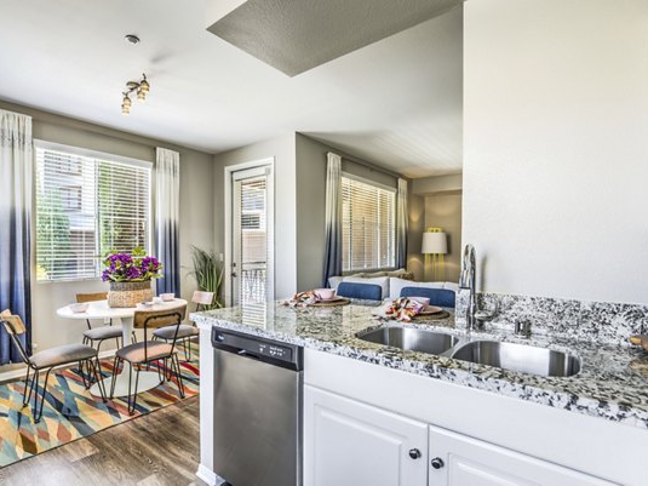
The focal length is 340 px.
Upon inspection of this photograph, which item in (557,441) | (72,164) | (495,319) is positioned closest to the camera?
(557,441)

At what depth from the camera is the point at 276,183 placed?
4438 mm

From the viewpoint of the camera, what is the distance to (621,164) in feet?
4.23

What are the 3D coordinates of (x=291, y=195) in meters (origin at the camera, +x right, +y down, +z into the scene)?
(-0.41, -0.59, 4.30)

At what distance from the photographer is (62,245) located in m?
3.70

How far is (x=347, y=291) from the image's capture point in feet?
9.21

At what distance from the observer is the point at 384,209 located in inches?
250

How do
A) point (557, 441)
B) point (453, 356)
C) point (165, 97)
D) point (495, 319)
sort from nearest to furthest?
point (557, 441)
point (453, 356)
point (495, 319)
point (165, 97)

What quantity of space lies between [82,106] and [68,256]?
157cm

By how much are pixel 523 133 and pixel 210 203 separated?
4452 mm

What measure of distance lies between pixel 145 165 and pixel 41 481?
136 inches

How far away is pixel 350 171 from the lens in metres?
5.40

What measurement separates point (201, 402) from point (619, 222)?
6.83 feet

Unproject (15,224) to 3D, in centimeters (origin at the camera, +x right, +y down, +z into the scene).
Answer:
(-292, -17, 328)

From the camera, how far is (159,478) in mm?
1925

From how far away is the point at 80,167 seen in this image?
3.84 meters

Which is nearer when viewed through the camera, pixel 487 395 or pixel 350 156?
pixel 487 395

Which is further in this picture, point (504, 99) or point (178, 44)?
point (178, 44)

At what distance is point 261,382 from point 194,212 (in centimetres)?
388

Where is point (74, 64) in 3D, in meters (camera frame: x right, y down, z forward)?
(-1.89, -1.35, 2.61)

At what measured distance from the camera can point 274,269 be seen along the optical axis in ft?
14.7

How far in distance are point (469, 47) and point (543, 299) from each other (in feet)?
4.00

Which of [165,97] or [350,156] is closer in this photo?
[165,97]
